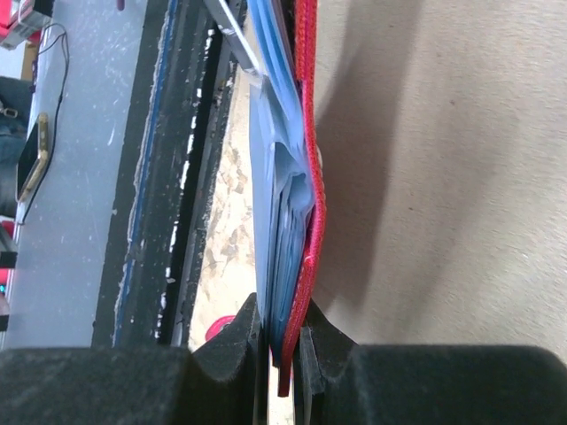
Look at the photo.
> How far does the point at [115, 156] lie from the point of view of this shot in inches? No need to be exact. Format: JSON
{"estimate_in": 14}
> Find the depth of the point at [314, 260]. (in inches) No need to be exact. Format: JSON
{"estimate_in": 4}
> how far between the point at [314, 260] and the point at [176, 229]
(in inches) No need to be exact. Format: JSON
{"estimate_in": 8}
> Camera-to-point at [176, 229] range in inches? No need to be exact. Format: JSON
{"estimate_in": 11}
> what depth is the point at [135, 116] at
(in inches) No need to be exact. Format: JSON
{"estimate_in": 13}
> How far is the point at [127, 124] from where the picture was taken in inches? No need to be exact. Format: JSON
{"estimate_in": 13}
